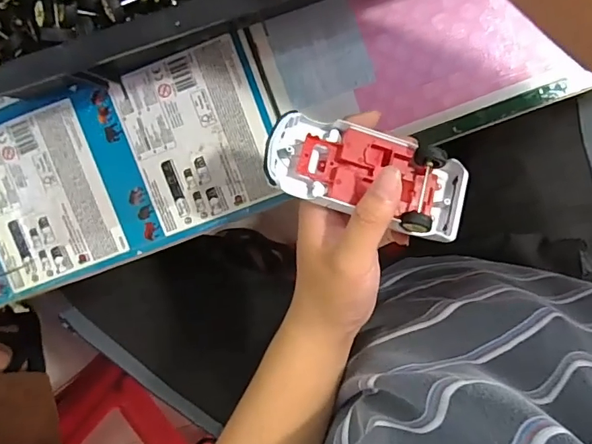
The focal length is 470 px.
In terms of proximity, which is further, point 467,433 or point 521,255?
point 521,255

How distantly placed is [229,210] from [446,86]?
0.199 meters

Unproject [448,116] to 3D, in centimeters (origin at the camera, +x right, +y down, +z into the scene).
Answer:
(12.0, -8.3, 36.6)

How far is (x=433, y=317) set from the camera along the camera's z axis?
0.345 meters

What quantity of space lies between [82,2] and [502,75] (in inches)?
11.99

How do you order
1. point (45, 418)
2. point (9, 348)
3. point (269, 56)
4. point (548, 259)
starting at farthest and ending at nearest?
point (9, 348), point (45, 418), point (548, 259), point (269, 56)

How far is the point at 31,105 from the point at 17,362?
34.06 inches

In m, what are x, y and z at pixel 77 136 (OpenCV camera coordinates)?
(-0.180, -0.070, 0.384)

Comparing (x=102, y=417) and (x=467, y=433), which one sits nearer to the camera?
(x=467, y=433)

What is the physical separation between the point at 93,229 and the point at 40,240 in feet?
0.152

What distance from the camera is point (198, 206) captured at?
1.260ft

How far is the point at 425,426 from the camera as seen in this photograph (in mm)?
274

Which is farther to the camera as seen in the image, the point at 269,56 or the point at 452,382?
the point at 269,56

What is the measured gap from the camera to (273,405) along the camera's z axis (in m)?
0.325

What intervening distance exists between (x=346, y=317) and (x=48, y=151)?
28.0 centimetres

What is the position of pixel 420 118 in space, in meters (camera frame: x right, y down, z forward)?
(0.099, -0.083, 0.373)

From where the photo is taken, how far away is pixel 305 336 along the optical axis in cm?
31.1

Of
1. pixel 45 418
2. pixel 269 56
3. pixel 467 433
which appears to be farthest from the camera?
pixel 45 418

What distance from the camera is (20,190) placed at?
388 mm

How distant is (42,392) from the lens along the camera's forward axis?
31.32 inches

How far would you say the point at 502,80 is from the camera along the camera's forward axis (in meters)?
0.361

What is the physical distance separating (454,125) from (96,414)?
861mm

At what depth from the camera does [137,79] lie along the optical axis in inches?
14.82
